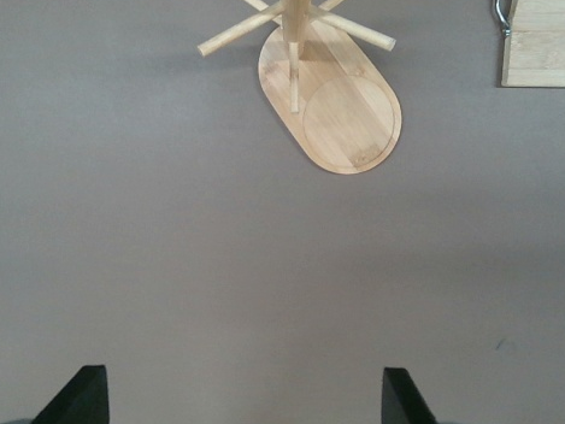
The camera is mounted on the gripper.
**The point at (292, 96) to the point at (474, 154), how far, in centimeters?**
28 cm

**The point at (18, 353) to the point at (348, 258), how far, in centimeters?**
51 cm

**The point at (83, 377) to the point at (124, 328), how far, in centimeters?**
58 cm

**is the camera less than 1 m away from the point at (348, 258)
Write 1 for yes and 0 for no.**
1

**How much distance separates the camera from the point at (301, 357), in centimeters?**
68 cm

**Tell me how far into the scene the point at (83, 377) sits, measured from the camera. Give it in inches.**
5 in

